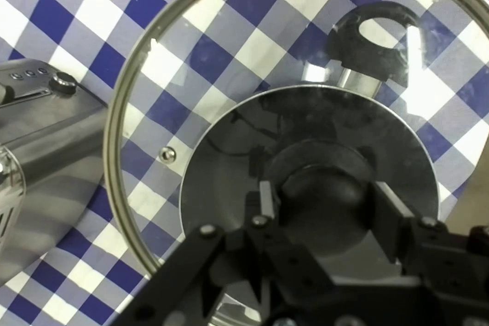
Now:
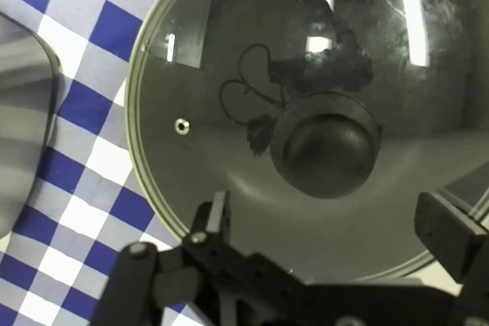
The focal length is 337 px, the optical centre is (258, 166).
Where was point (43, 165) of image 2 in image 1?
[93, 199]
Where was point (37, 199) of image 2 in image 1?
[80, 222]
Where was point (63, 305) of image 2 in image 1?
[80, 308]
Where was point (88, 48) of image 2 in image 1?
[144, 120]
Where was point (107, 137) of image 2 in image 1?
[145, 184]
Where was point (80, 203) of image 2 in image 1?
[113, 230]
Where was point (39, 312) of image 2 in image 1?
[59, 312]
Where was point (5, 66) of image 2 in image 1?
[90, 135]
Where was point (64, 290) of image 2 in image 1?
[84, 296]
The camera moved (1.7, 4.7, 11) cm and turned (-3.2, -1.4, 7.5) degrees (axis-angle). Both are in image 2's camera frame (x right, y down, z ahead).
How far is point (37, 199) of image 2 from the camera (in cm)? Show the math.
Match in image 1: (80, 222)
Lens distortion: small
With the camera's turn undone = (80, 222) rotated by (3.2, 1.4, -7.5) degrees = (99, 224)
Parallax in x = 99 − 37 = 62 px
Pixels from centre = 99 − 258 = -159 px
Depth = (focal length × move right − pixels from centre × move ahead) ÷ parallax = (337 × 1.7 − (-159) × 11) ÷ 62 = (572.9 − (-1749)) ÷ 62 = 2321.9 ÷ 62 = 37.5 cm
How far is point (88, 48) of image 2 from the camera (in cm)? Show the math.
Match in image 1: (144, 120)
Lens distortion: small
With the camera's turn undone = (144, 120) rotated by (3.2, 1.4, -7.5) degrees = (146, 116)
Parallax in y = 116 − 48 = 68 px
Pixels from centre = 116 − 166 = -50 px
Depth = (focal length × move down − pixels from centre × move ahead) ÷ parallax = (337 × 4.7 − (-50) × 11) ÷ 68 = (1583.9 − (-550)) ÷ 68 = 2133.9 ÷ 68 = 31.4 cm
